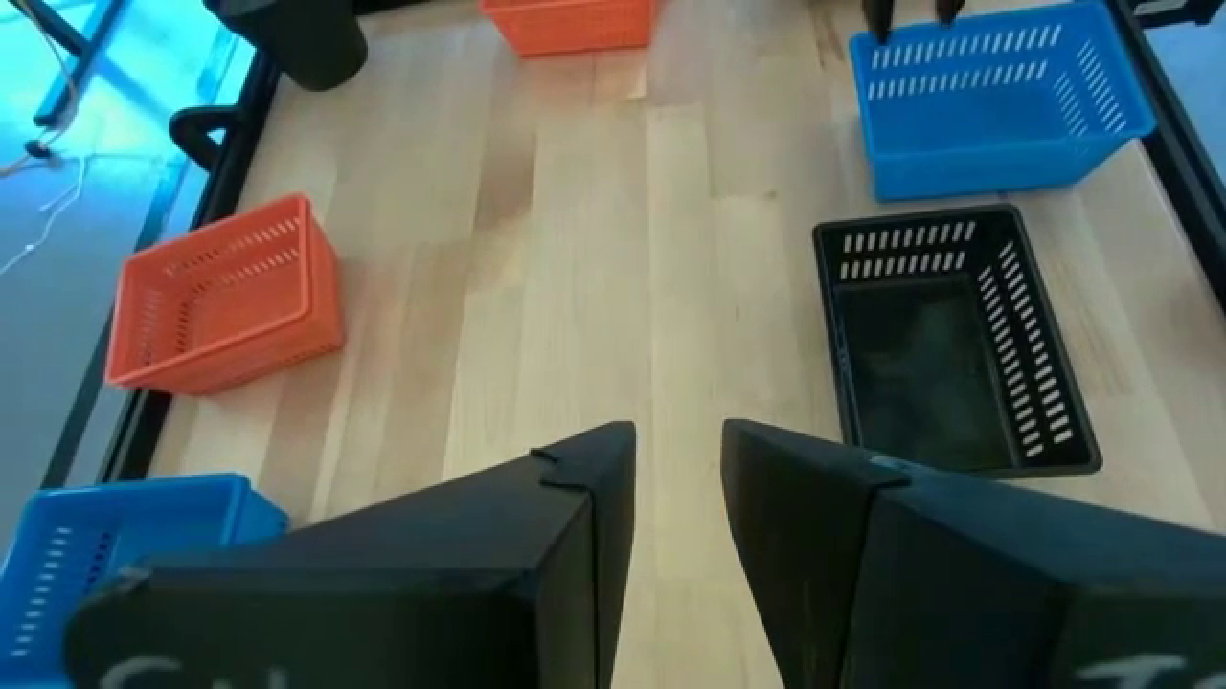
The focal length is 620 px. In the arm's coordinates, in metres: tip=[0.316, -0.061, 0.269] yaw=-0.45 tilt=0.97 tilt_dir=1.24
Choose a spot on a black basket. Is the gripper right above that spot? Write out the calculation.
Black basket: pixel (960, 399)
Spot straight below the gripper: (726, 670)
Error right in the picture ≈ 0.151 m
Error up in the picture ≈ 0.140 m
Picture right, in the arm's axes = (cos(yaw), sin(yaw)) = (cos(-0.45), sin(-0.45)) = (0.900, -0.435)
Picture up, in the arm's axes = (-sin(yaw), cos(yaw)) = (0.435, 0.900)
Move = error right × picture right + error up × picture up = 0.151 × (0.900, -0.435) + 0.140 × (0.435, 0.900) = (0.197, 0.060) m
Goal = tip + move = (0.316, -0.061) + (0.197, 0.060) = (0.513, -0.001) m
Length of the move = √(0.197² + 0.060²) = 0.206 m
Lined up (within 0.02 m)? 0.206 ≥ 0.02, so no
